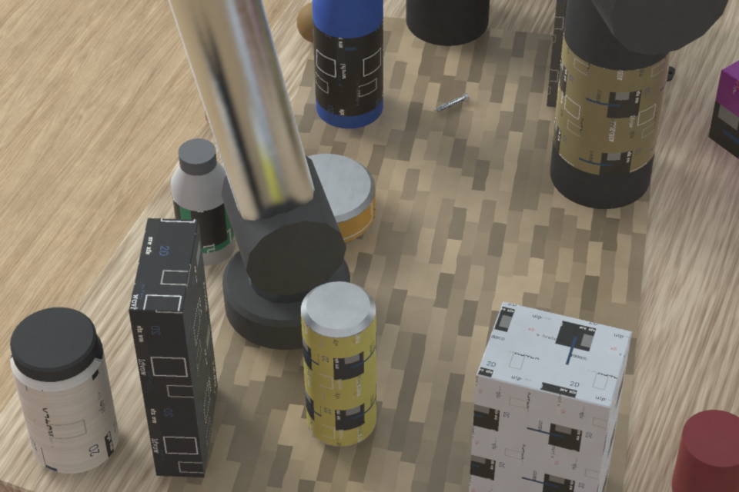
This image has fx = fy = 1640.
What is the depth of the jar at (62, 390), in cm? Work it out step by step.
True size ≈ 6.4 cm
Edge pixels: (20, 401), (108, 379)
Size in the image = √((108 − 20)² + (401 − 379)²) = 91 px
Depth = focal length × true size ÷ size in the image = 1640 × 6.4 ÷ 91 = 115.3 cm
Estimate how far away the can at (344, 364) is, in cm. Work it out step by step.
True size ≈ 5.2 cm
Edge pixels: (304, 364), (376, 364)
Size in the image = 376 − 304 = 72 px
Depth = focal length × true size ÷ size in the image = 1640 × 5.2 ÷ 72 = 118.4 cm
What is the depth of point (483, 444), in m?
1.122
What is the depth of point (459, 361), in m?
1.293
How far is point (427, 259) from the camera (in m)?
1.371
